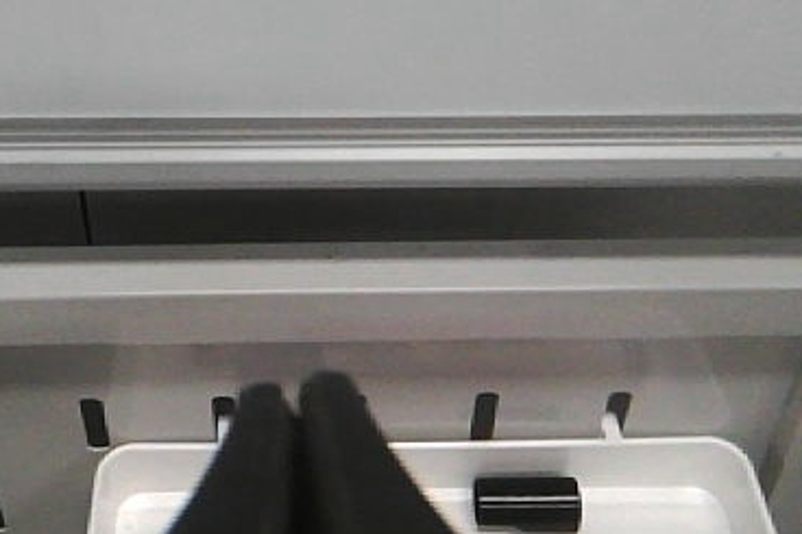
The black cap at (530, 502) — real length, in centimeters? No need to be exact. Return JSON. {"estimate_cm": 3}
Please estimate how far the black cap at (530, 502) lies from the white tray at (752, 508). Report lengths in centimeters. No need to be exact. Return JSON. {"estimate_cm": 6}
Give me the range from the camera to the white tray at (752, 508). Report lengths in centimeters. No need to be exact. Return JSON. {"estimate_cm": 32}
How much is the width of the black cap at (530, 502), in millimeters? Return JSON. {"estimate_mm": 17}
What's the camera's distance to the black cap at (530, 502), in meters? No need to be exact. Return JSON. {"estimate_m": 0.33}
